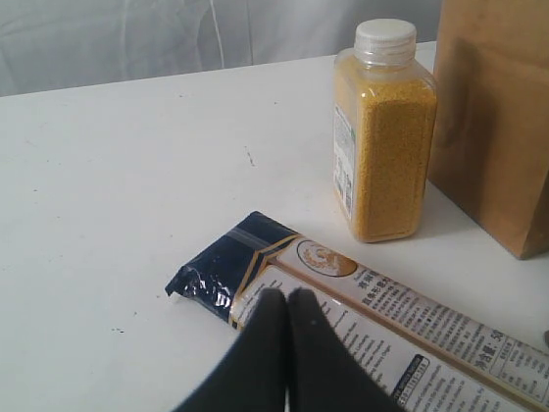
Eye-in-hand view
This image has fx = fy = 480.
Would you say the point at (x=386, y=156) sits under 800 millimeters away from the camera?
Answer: yep
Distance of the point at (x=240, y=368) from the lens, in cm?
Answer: That's 8.1 centimeters.
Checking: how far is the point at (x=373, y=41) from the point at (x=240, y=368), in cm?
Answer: Looks like 26.3 centimeters.
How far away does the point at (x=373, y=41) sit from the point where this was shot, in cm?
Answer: Approximately 30.0 centimeters.
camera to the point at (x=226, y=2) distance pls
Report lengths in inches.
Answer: Close to 27.8 inches.
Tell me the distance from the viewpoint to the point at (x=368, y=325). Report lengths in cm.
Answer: Approximately 28.0 centimeters.
